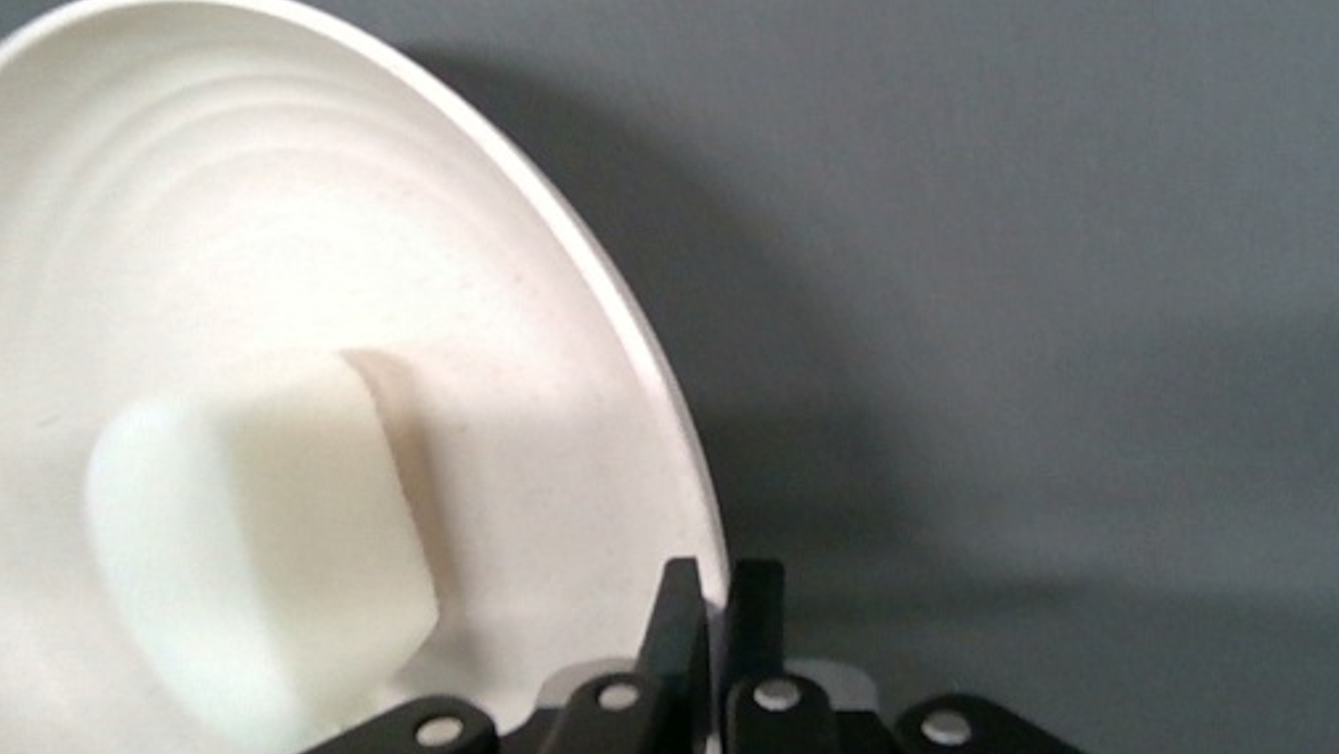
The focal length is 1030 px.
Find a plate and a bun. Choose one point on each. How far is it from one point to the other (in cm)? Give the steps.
Plate: at (289, 220), depth ~ 17.4 cm
Bun: at (263, 538), depth ~ 16.4 cm
Gap across the image ~ 5.2 cm
Depth gap = 17.4 - 16.4 = 1.0 cm
Straight-line distance = sqrt(gap across the image**2 + depth gap**2) = sqrt(5.2**2 + 1.0**2) = 5.3 cm
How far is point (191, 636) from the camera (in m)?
0.164
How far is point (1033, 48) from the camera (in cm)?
17.7
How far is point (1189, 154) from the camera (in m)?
0.175
